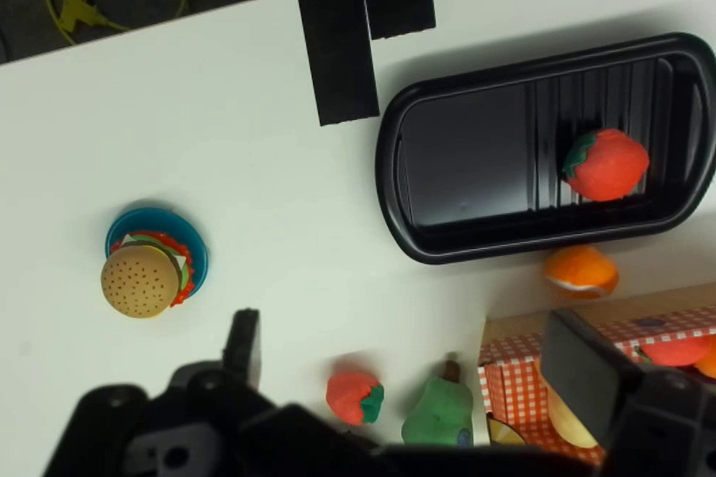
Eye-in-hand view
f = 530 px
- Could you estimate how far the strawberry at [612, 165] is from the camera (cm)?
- 39 cm
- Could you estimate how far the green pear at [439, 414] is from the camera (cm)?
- 50 cm
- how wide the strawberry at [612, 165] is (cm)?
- 6 cm
